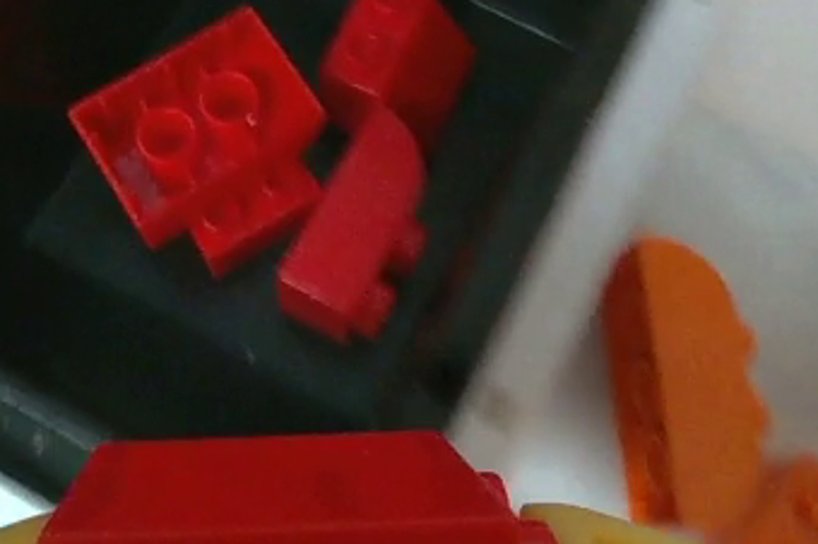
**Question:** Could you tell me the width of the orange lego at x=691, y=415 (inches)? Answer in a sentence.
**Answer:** Measured across, the orange lego at x=691, y=415 comes to 1.2 inches.

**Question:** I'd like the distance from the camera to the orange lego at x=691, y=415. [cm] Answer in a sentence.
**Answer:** The camera sees the orange lego at x=691, y=415 at a depth of 19.5 centimeters.

